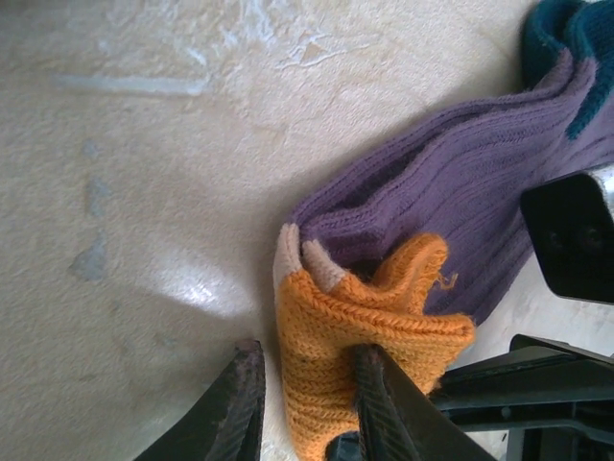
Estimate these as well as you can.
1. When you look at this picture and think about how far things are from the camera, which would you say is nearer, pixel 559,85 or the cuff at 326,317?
The cuff at 326,317
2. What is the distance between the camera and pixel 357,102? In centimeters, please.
Approximately 9.5 cm
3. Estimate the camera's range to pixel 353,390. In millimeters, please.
Approximately 89 mm
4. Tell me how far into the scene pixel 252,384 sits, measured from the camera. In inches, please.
Approximately 3.0 in
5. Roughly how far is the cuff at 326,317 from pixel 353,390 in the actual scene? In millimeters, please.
Approximately 24 mm
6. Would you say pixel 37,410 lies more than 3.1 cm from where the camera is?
Yes
